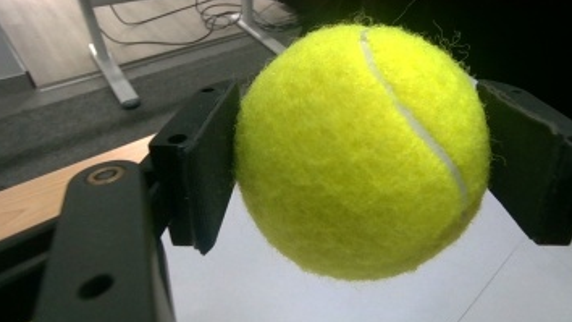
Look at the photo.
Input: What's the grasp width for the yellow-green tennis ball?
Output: around 6.7 centimeters
